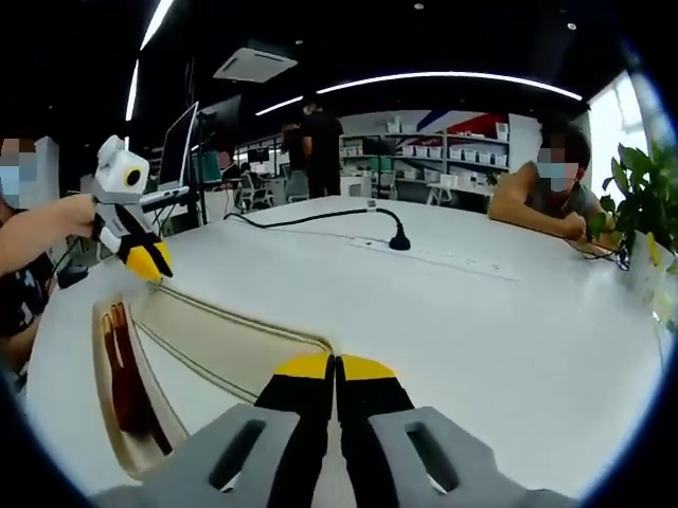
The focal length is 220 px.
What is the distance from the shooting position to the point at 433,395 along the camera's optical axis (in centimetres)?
11.4

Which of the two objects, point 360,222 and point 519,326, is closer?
point 519,326

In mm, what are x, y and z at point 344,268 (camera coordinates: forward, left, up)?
(300, -12, -19)

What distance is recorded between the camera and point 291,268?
0.304 m

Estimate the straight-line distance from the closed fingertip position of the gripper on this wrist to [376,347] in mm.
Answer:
45

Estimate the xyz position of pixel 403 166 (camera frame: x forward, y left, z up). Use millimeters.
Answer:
(4589, -1504, 1953)

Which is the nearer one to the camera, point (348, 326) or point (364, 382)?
point (364, 382)

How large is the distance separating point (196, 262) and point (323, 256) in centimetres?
21.5

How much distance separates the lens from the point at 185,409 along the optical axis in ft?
0.312

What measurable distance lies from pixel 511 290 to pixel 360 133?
5609 mm

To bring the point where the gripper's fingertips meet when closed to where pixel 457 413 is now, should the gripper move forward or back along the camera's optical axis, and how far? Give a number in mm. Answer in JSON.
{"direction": "back", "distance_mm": 31}

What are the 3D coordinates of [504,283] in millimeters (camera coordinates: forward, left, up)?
(238, -229, -40)

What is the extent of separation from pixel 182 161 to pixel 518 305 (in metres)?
0.721

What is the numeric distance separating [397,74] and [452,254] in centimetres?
378.6

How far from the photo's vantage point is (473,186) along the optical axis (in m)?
2.333

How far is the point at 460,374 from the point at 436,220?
1.657ft

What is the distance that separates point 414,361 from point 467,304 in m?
0.107

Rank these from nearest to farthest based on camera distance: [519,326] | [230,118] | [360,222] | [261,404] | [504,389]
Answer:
1. [261,404]
2. [504,389]
3. [519,326]
4. [360,222]
5. [230,118]

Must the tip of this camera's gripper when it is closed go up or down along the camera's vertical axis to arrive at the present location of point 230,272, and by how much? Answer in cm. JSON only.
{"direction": "up", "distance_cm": 2.9}

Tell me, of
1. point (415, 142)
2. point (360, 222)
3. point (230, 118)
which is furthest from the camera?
point (415, 142)

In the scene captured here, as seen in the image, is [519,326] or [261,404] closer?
[261,404]

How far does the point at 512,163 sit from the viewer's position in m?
3.001

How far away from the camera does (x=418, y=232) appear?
1.498 feet

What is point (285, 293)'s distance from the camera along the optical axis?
0.790 ft

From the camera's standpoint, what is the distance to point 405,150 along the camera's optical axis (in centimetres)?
445.9

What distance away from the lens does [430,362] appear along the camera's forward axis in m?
0.142

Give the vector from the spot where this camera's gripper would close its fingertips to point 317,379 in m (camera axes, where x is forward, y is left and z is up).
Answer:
(-0.047, 0.019, 0.004)
